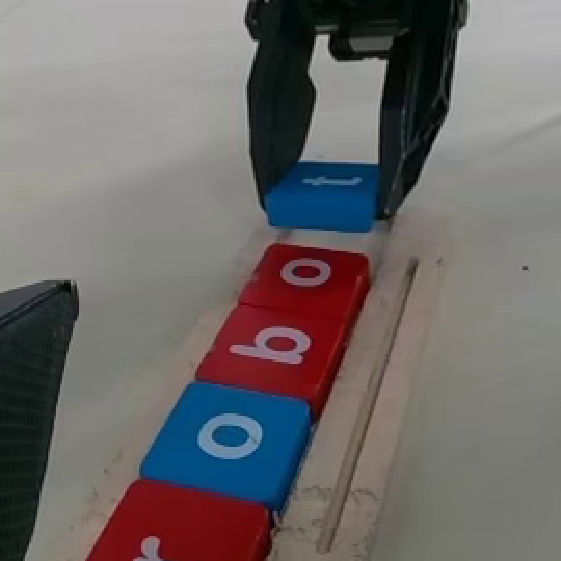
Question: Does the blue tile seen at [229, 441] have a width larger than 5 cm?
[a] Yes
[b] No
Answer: b

